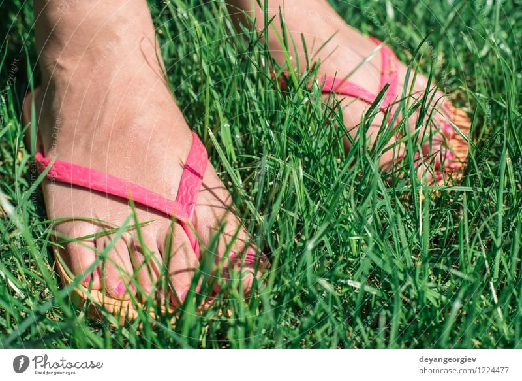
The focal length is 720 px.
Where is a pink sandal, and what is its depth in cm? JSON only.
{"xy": [142, 198], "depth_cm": 37.9}
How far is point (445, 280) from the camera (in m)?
0.338
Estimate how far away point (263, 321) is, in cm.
31.2
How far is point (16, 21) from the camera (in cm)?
49.2
